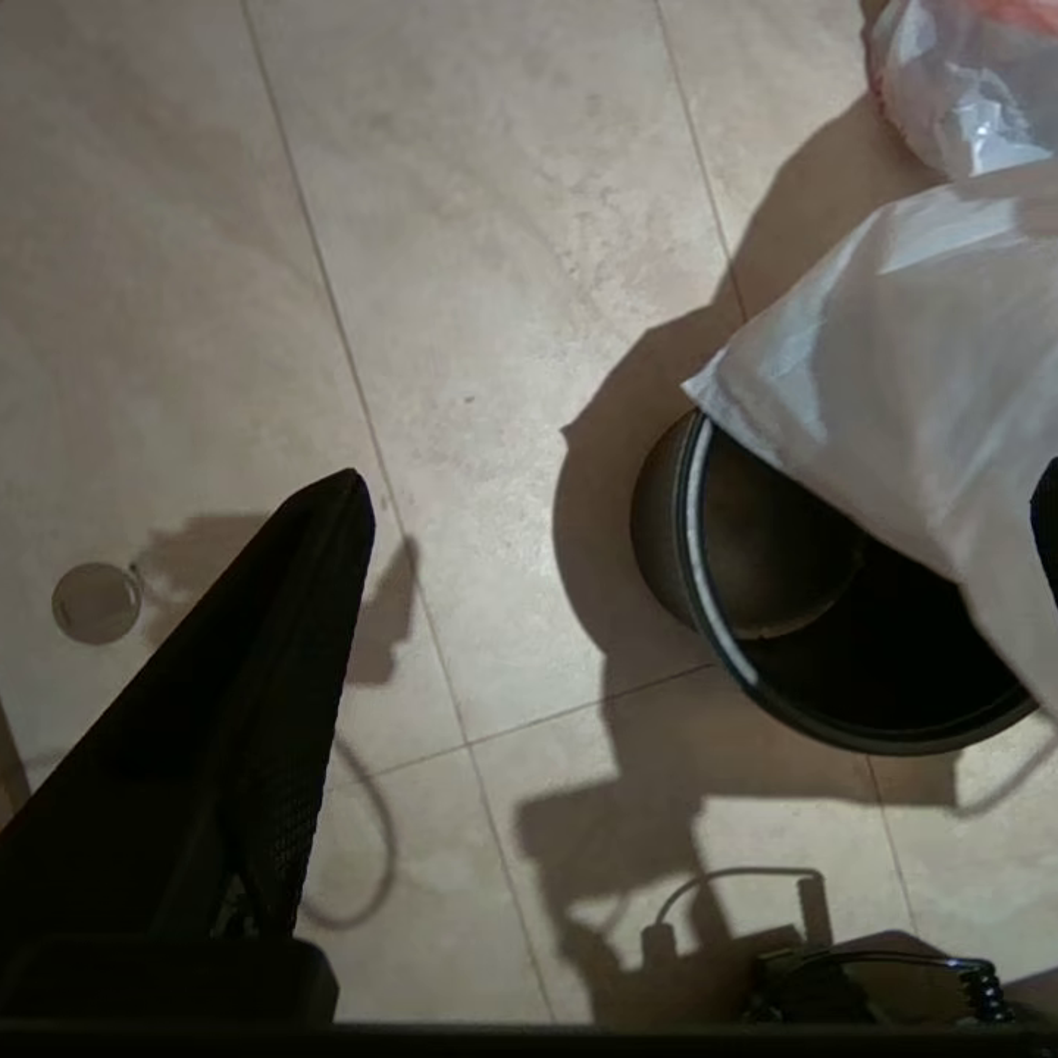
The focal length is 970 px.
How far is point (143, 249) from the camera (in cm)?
68.9
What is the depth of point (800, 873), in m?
0.785
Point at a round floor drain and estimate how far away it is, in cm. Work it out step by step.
Location: (96, 592)
Opposite edges: (53, 603), (140, 603)
Span in the image = 140 - 53 = 87 px
True span ≈ 5.9 cm
Depth = focal length · true span / span in the image = 970 · 5.9 / 87 = 65.8 cm
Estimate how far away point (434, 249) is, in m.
0.725
